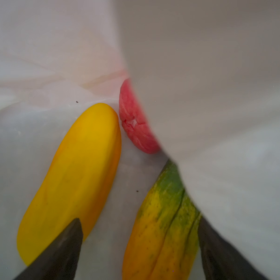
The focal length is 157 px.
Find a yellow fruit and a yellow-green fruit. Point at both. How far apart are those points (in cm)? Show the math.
Yellow fruit: pixel (78, 173), depth ≈ 12.2 cm
Yellow-green fruit: pixel (165, 230), depth ≈ 11.7 cm
Difference in the image plane ≈ 7.7 cm
Depth difference = 12.2 - 11.7 = 0.5 cm
Straight-line distance = √(difference in the image plane² + depth difference²) = √(7.7² + 0.5²) = 7.7 cm
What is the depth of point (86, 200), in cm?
11.8
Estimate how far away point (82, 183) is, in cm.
12.0
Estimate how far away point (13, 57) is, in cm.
24.4
